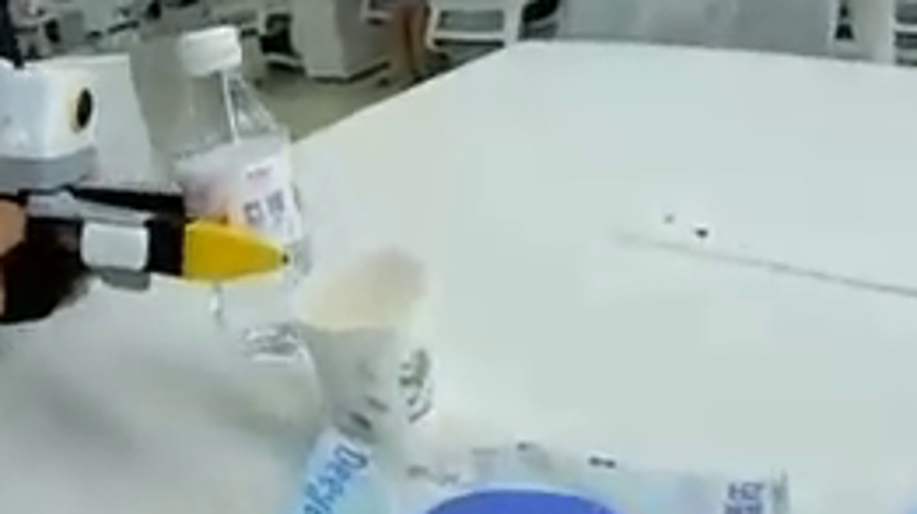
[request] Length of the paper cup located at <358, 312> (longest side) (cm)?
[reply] around 8.9 cm
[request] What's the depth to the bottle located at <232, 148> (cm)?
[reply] 35.9 cm or so.
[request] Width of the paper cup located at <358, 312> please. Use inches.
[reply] I'd say 2.1 in.
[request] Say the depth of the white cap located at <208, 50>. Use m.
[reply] Roughly 0.355 m from the viewpoint.
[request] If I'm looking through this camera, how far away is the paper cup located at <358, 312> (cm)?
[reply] Maybe 34.9 cm.
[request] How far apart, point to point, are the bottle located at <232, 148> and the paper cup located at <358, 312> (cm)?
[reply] About 10.2 cm, straight-line.
